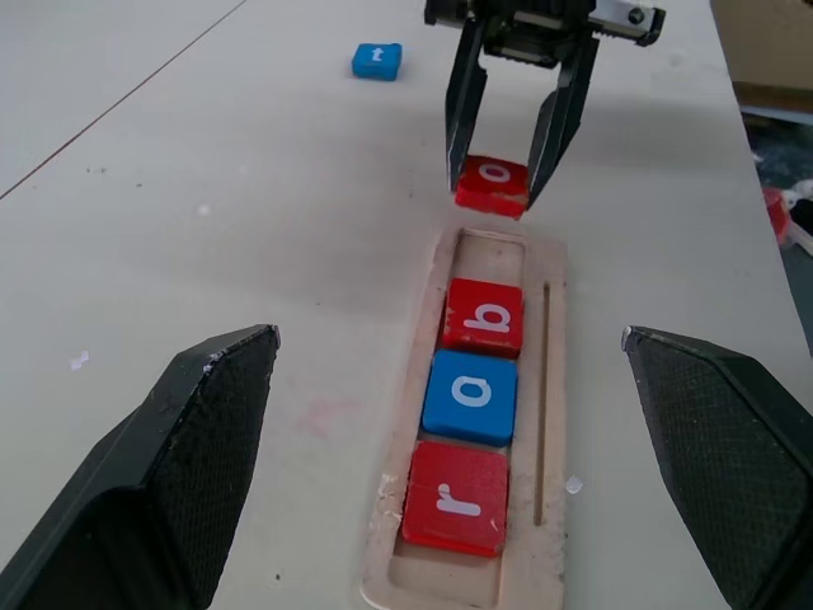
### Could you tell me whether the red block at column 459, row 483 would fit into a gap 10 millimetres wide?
No.

